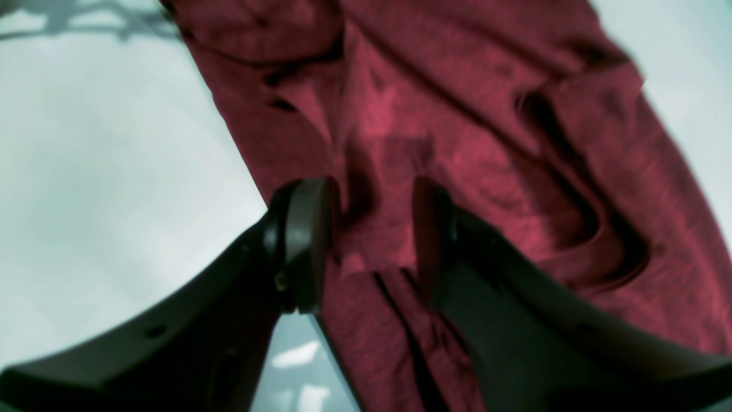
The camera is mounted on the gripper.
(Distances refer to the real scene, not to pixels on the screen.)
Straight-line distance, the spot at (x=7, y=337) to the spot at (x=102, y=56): 13.5 centimeters.
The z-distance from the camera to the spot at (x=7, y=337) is 13.5 centimeters.
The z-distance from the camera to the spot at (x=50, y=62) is 14.9 centimeters.
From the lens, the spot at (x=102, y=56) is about 15.1 centimeters away.
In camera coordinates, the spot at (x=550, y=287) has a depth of 6.2 centimeters.
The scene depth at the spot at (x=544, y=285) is 6.2 centimeters.
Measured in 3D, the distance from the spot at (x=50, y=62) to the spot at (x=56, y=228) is 8.1 centimeters.
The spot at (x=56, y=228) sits 14.1 centimeters from the camera.
